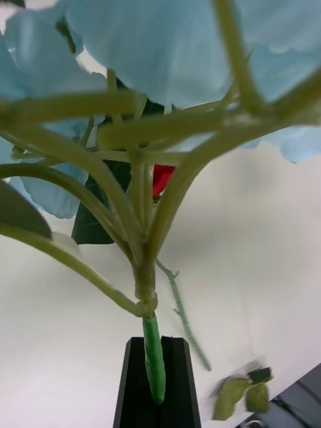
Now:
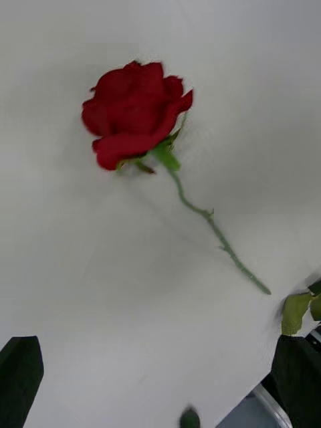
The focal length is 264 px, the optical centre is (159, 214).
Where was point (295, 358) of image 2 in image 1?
on the gripper
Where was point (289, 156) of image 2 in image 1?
[256, 244]
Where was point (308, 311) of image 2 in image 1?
[243, 399]
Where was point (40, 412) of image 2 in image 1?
out of view
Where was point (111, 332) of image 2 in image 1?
[42, 368]
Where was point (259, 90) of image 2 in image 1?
[243, 181]
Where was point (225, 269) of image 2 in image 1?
[174, 333]
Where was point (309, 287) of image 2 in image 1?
[249, 374]
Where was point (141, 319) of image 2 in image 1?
[77, 363]
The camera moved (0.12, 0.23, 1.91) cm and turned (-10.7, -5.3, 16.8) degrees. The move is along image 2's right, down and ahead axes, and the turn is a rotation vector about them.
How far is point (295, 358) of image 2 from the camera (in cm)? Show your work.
Match in image 1: it moves with the camera, so can't triangulate
Depth by eye ≈ 9.1 cm
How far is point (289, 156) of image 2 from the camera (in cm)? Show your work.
Match in image 1: (256, 244)
Lens distortion: small
With the camera's turn undone = (256, 244) rotated by (10.7, 5.3, -16.8) degrees = (283, 161)
Shift in x = 283 − 289 = -6 px, too small to triangulate
Depth by eye ≈ 31.9 cm
